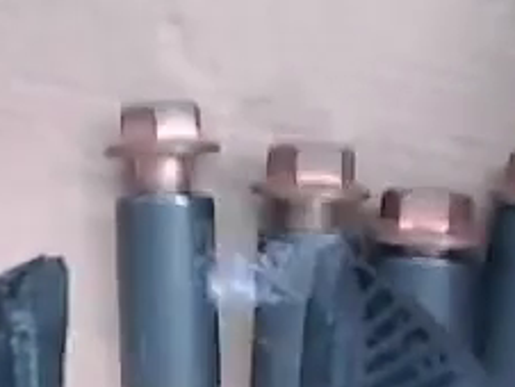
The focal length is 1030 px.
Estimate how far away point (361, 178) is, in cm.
20.3
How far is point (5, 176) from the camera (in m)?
0.213
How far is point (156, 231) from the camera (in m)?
0.188
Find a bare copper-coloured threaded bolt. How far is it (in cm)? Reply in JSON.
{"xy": [429, 221], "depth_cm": 18.0}
